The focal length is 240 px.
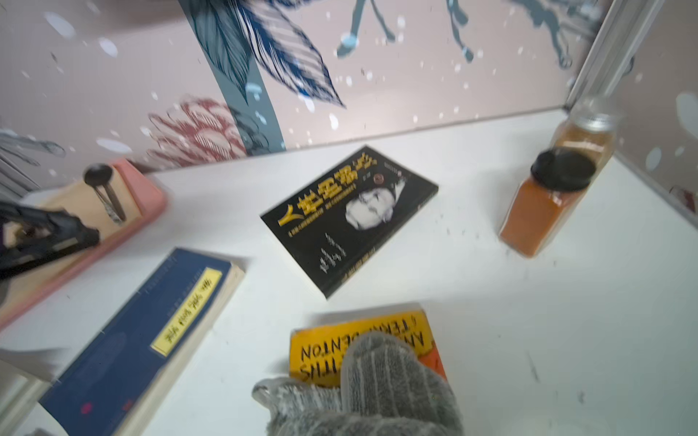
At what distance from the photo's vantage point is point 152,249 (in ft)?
1.152

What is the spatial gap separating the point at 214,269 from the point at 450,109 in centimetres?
46.9

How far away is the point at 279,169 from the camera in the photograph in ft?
1.497

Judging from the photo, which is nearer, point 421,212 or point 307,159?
point 421,212

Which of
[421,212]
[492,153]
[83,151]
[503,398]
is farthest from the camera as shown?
[83,151]

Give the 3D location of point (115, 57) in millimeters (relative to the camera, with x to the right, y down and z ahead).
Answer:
(-369, -241, 391)

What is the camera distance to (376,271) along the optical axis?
10.78 inches

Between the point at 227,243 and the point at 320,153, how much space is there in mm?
233

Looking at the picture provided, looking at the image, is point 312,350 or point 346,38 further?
point 346,38

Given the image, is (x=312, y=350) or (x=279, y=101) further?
(x=279, y=101)

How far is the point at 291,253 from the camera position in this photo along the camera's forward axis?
292 millimetres

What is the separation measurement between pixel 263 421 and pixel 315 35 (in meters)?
0.469

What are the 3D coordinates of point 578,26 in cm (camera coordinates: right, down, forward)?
(37.2, -28.5, 38.9)

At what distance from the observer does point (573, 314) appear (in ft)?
0.710

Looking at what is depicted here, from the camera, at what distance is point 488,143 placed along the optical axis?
420 mm

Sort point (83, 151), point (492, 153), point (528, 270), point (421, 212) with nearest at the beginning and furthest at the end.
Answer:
point (528, 270), point (421, 212), point (492, 153), point (83, 151)

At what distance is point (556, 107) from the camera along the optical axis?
466mm

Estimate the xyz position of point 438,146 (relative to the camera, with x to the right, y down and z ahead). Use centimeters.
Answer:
(16.6, -11.7, 43.0)

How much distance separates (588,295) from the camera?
222mm

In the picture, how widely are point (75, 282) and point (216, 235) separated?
188 millimetres

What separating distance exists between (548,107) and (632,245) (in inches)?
13.14

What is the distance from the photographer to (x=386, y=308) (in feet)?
0.810

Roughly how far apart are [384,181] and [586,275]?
241 millimetres
